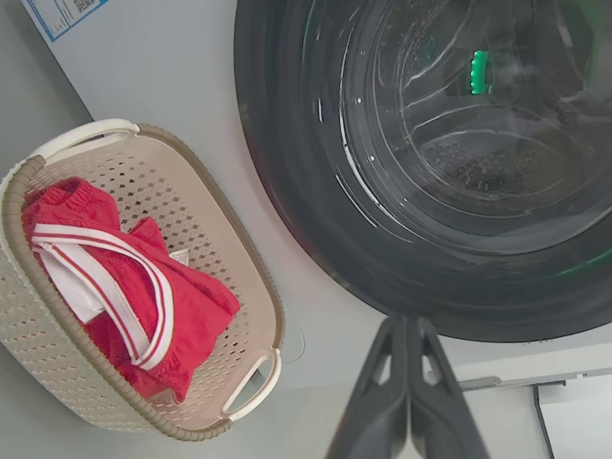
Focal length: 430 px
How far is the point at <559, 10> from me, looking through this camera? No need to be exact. It's about 38 cm away.
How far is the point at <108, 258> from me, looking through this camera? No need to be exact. It's about 43 cm away.
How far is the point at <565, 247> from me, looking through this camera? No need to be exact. It's about 40 cm away.
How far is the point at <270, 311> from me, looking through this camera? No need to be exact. It's about 53 cm away.
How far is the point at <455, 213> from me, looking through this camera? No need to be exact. It's about 45 cm away.
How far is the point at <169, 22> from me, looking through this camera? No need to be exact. It's about 48 cm away.
